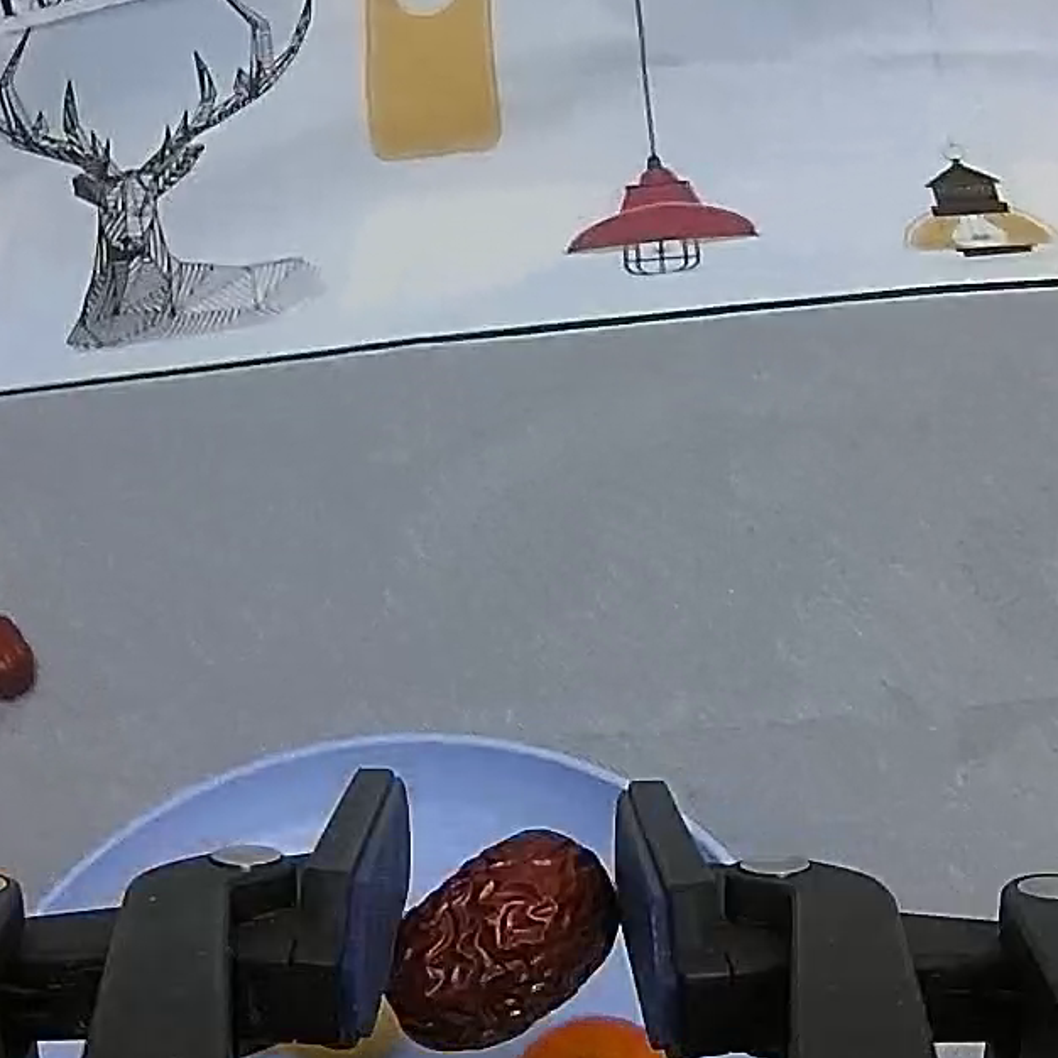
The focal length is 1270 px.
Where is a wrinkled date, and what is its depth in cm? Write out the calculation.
Location: (490, 954)
Edges: (402, 1027), (599, 860)
Apparent size = √((599 − 402)² + (1027 − 860)²) = 258 px
Actual size ≈ 2.8 cm
Distance = focal length × actual size / apparent size = 1270 × 2.8 / 258 = 13.8 cm
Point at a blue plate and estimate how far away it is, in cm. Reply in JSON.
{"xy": [472, 793], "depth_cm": 32.3}
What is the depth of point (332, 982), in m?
0.10
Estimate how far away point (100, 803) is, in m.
0.36
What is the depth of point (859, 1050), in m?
0.07
